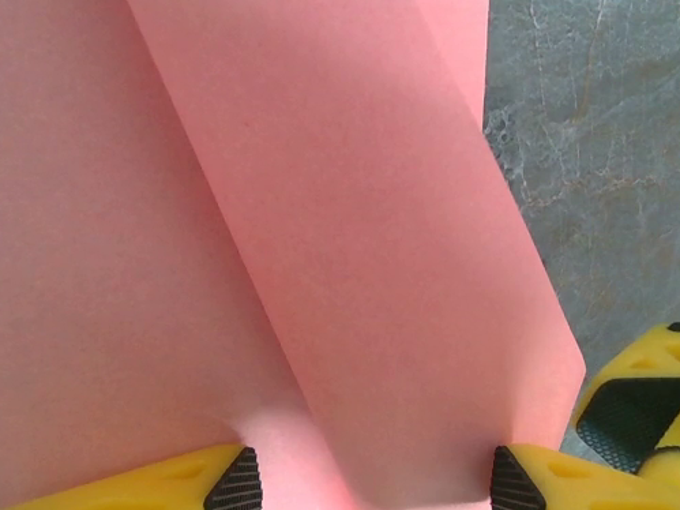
Compute the depth of the spot at (533,427) in camera coordinates. Use metres. Just the number.

0.108

What depth would a depth sensor at the camera report for the paper at pixel (346,213)? Use metres. Just the number.

0.087

Find the depth of the spot at (329,228). Use metres. Just the number.

0.086

